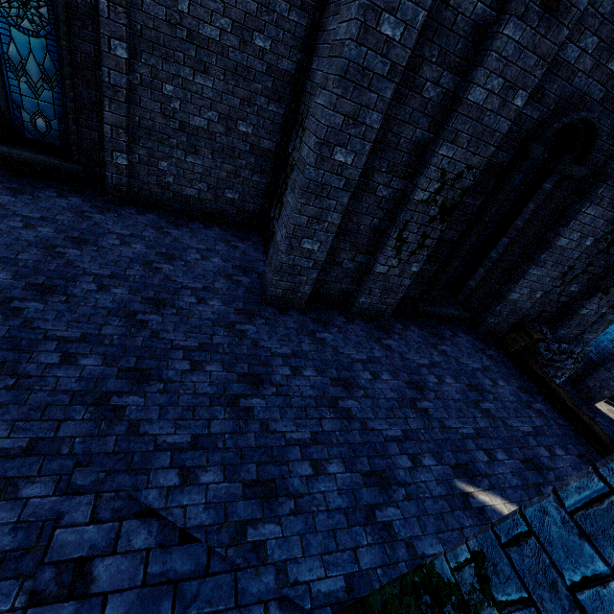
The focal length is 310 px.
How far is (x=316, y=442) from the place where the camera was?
13.2 feet

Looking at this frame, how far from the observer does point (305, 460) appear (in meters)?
3.78

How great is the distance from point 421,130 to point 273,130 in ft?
11.9

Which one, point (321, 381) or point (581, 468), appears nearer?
point (321, 381)

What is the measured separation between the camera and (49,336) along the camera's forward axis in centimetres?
395

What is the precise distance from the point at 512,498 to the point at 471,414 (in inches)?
53.6

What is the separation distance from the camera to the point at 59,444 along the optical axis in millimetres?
3066

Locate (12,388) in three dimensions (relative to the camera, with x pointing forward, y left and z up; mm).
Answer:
(3328, 3188, -879)

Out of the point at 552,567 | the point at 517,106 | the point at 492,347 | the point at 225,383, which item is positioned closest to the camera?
the point at 552,567

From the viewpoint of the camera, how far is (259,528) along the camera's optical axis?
121 inches

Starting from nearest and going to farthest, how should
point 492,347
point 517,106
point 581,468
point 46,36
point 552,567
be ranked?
point 552,567
point 517,106
point 581,468
point 46,36
point 492,347

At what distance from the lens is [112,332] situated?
4316 mm

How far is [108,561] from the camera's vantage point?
2557 mm

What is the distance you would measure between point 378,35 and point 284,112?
141 inches

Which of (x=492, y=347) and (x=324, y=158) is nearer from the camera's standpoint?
(x=324, y=158)

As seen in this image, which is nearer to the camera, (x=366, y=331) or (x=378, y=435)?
(x=378, y=435)

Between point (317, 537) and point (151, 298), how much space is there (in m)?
4.15

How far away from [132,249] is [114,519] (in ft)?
15.4

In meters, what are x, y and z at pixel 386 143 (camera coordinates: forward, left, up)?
(4.82, -1.24, 2.57)

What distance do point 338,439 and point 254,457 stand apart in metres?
1.18

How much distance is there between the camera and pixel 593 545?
1069 mm

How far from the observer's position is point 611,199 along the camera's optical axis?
6141 millimetres

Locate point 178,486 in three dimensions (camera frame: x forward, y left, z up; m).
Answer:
(3.12, 1.30, -1.83)
